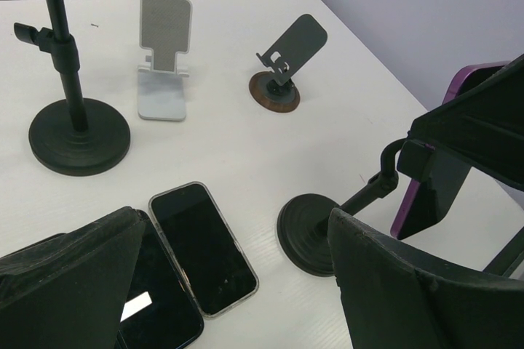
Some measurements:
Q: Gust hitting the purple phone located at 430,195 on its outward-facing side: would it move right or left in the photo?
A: left
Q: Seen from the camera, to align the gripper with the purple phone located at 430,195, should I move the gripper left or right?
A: right
